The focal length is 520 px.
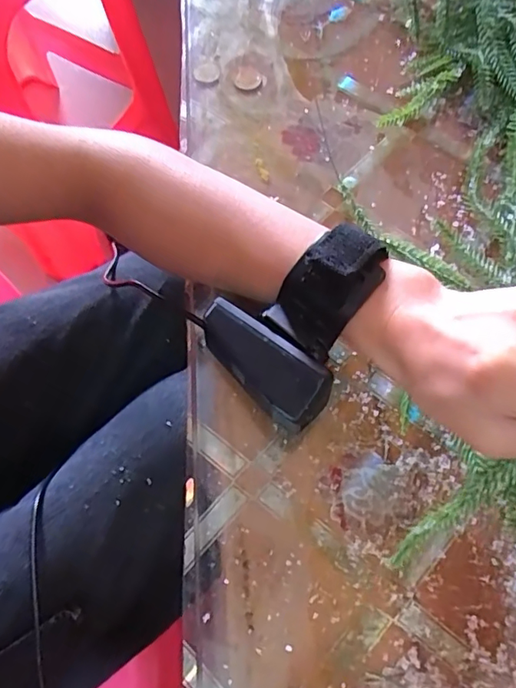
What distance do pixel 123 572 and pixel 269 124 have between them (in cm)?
30.5

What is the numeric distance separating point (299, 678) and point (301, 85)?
351mm

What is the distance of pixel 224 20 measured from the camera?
0.385 meters

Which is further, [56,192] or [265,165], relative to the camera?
[265,165]

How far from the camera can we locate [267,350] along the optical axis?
243mm

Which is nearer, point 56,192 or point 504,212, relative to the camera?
point 56,192

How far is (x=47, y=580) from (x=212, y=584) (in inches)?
5.05

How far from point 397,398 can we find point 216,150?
7.74 inches

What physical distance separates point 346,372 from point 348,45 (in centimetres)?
25.1

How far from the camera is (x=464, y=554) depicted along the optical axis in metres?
0.245

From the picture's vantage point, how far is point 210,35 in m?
0.379

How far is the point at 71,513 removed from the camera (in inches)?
12.89

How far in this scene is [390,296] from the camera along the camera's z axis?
231 mm

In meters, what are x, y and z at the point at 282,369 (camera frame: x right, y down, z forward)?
(0.011, 0.012, 0.238)

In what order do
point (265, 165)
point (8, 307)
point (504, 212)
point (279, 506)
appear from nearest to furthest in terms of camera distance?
point (279, 506) < point (504, 212) < point (265, 165) < point (8, 307)

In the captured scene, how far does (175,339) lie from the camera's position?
383 mm

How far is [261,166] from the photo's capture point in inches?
13.18

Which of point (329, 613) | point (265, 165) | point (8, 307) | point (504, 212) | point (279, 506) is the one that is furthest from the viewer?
point (8, 307)

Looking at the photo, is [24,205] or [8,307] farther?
[8,307]

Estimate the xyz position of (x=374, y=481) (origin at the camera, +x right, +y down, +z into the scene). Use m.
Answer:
(0.058, 0.069, 0.261)

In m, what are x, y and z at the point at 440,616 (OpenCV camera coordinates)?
(0.082, 0.123, 0.235)

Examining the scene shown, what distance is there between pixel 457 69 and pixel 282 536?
0.315 meters

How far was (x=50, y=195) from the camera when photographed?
10.43 inches
